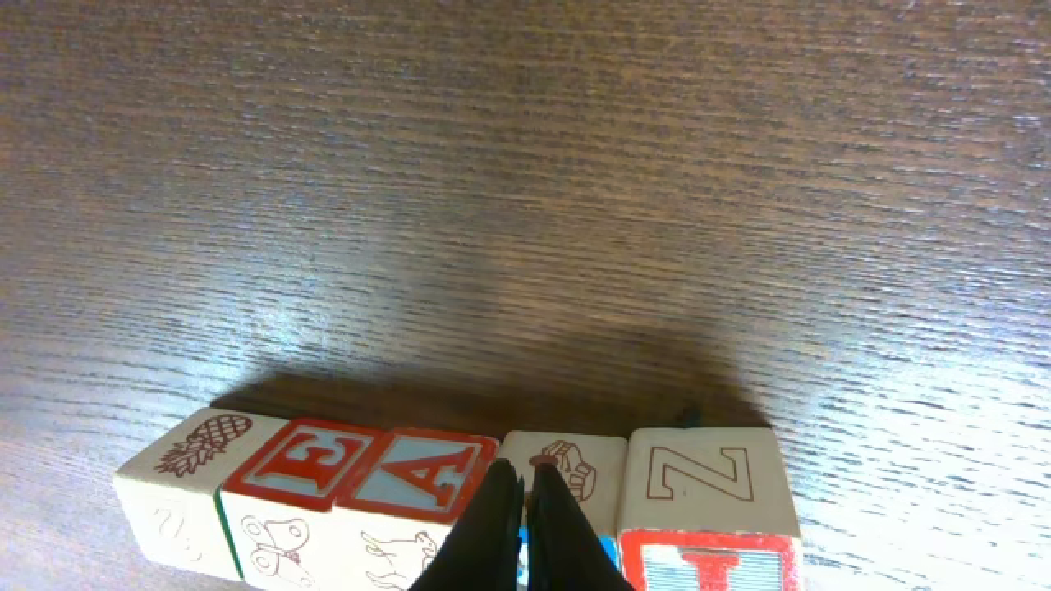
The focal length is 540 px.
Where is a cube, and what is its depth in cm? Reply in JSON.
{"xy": [710, 526], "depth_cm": 9.0}
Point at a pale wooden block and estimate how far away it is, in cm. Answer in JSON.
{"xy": [169, 478], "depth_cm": 12.6}
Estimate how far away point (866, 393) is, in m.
0.10
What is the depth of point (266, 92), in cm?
11.3
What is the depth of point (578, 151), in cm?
10.0
